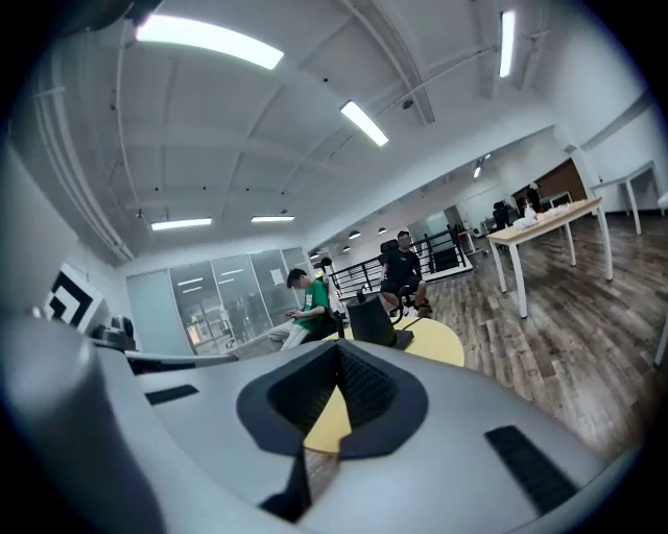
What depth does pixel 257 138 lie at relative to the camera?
2317 millimetres

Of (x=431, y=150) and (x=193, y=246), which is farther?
(x=193, y=246)

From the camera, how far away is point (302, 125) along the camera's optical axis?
2.390 metres

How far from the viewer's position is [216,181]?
284.3 cm

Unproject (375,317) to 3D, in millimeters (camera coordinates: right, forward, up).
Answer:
(121, 447, -161)

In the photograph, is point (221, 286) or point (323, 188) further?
point (323, 188)

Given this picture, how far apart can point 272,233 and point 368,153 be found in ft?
12.715

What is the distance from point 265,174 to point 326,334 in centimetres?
377.7

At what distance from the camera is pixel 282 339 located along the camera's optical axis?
5.909ft

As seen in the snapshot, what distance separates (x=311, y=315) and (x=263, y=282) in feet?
10.988

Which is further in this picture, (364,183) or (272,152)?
(364,183)

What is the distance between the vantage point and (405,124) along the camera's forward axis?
2.626 meters

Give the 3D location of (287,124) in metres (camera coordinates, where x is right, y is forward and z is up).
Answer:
(-0.859, 2.268, 2.550)

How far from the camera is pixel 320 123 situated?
245.5cm

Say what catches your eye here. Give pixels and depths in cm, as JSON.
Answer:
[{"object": "kettle", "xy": [370, 317], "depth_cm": 44.7}]

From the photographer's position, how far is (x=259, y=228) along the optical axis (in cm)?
491.2

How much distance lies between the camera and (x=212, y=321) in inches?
125.96

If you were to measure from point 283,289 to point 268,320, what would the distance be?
3.514 ft
